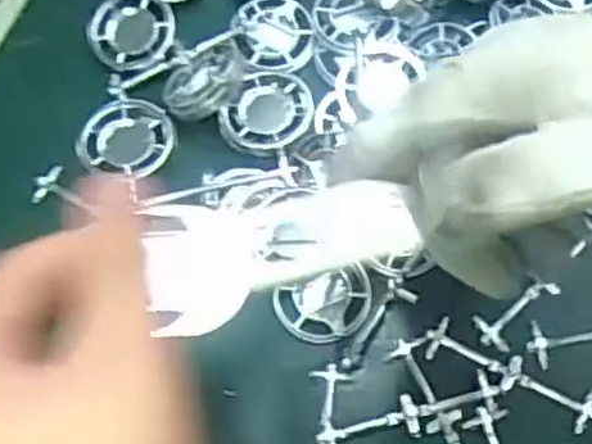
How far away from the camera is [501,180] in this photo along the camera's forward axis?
21.7 cm

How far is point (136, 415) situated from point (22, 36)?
0.811 ft

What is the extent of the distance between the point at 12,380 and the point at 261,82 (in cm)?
19.0

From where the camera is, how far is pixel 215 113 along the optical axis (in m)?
0.352

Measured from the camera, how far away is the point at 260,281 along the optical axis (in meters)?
0.236

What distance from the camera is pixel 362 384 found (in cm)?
32.9

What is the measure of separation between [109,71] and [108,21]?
2.3 cm

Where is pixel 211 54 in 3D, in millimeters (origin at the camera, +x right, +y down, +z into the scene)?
(-37, -74, 365)

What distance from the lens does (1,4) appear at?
16.02 inches

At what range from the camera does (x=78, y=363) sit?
217 mm

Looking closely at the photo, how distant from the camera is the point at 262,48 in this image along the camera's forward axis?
0.374m

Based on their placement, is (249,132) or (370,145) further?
(249,132)

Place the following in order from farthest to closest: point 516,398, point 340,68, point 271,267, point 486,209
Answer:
point 340,68 > point 516,398 > point 271,267 > point 486,209

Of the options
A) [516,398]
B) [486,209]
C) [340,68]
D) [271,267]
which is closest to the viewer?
[486,209]

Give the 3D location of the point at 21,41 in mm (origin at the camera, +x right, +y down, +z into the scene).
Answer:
(-128, -84, 389)

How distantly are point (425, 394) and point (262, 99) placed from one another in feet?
0.461

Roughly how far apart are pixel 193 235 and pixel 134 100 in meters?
0.143

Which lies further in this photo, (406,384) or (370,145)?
(406,384)

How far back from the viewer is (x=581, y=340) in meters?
0.332

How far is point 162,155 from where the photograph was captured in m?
0.349

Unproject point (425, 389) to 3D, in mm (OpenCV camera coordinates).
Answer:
(52, 67, 328)

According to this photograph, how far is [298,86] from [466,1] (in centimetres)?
8.8
